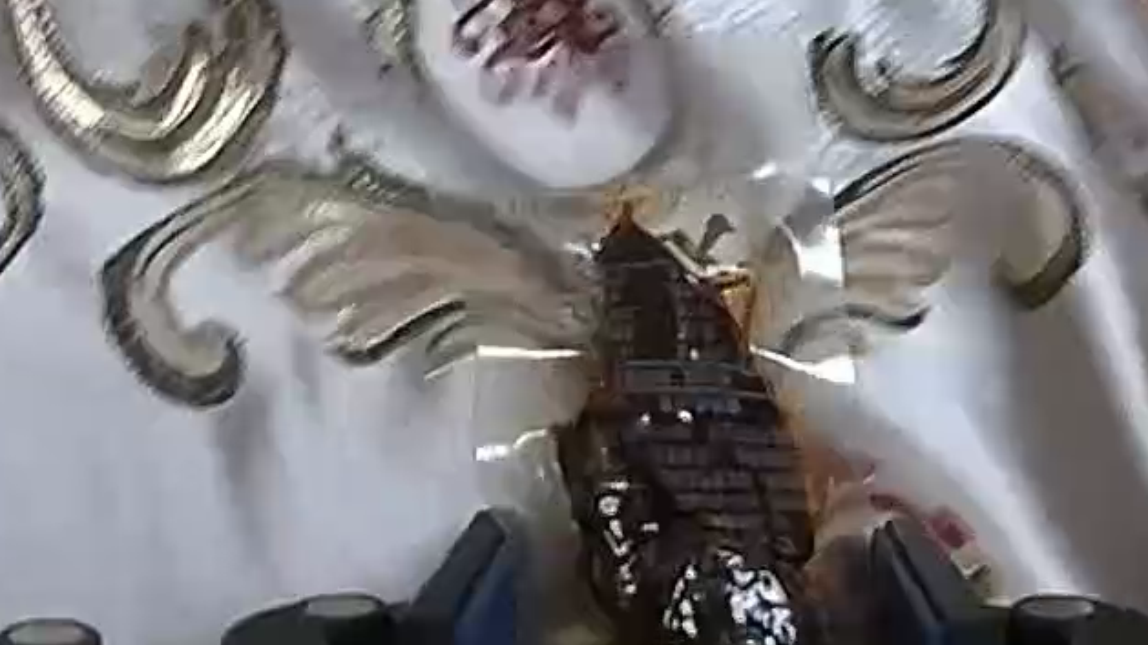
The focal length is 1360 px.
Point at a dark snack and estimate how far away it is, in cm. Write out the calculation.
Position in the image: (683, 461)
Opposite edges: (587, 580), (811, 535)
Apparent size = sqrt((811 - 587)**2 + (580 - 535)**2) = 228 px
True size ~ 2.5 cm
Distance = focal length * true size / apparent size = 1360 * 2.5 / 228 = 14.9 cm
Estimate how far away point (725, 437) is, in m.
0.15
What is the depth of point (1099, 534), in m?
0.19
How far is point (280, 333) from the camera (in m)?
0.18
